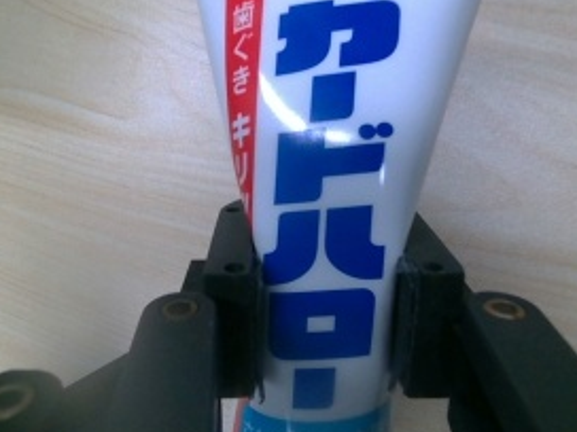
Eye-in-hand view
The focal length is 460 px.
Could you figure out which of the surface at (x=433, y=115) and the surface at (x=491, y=267) is farther away? the surface at (x=491, y=267)
How much extra distance from the camera does the surface at (x=563, y=98) have compared with the white toothpaste tube at (x=334, y=145)? No need to be exact. approx. 2 inches
What's the depth to the surface at (x=554, y=136)? No need to be exact. approx. 5 inches
Depth comparison between the surface at (x=510, y=132) and the surface at (x=9, y=198): which is farther? the surface at (x=9, y=198)
What's the z-distance of the surface at (x=266, y=231) from the camera? No need to be exact. approx. 3 inches
Could you tell me how far apart the white toothpaste tube at (x=334, y=145) and the surface at (x=9, y=198) really are? No need to be exact. approx. 6 inches
What distance is there between the surface at (x=266, y=231) and the surface at (x=554, y=136)? No need to be exact. approx. 4 inches
